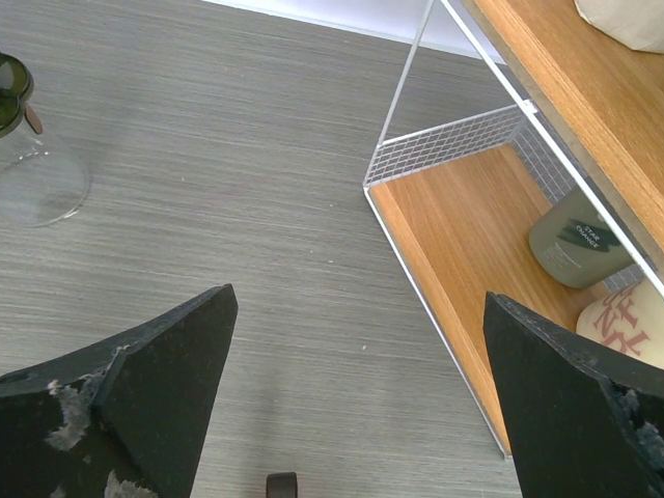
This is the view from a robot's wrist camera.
Q1. If I'm looking through this camera, how far away is the surface at (395,145), in metres? Return JSON.
A1. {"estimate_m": 0.426}

Q2. Estimate the camera's range to the surface at (658,252). In metres, please. Return JSON.
A2. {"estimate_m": 0.198}

Q3. ok so the surface at (219,103) and the surface at (358,429), which one is further away from the camera in this shot
Return JSON.
A3. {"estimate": "surface at (219,103)"}

Q4. Between the surface at (663,474) and the surface at (418,433), what's closest to the camera? Return JSON.
A4. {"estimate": "surface at (663,474)"}

Q5. If you measured straight from the surface at (418,433) to the surface at (169,174) with a ruler, what would you get, in metres? Return JSON.
A5. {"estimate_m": 0.352}

